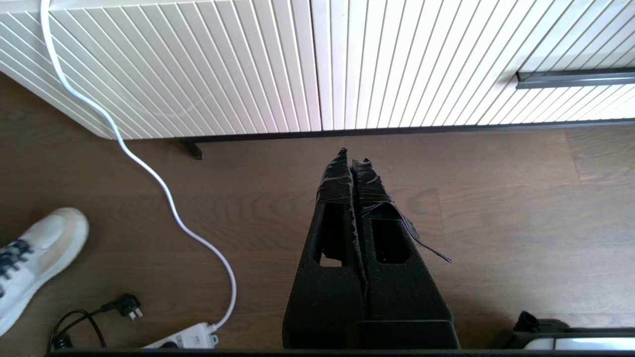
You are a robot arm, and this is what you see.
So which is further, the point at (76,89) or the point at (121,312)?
The point at (121,312).
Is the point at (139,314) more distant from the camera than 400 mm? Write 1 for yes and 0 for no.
1
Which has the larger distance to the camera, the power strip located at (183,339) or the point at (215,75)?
The power strip located at (183,339).
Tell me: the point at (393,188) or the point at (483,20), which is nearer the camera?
The point at (483,20).
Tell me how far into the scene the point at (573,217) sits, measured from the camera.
About 699 mm.
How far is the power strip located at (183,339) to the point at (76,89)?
About 477 mm.
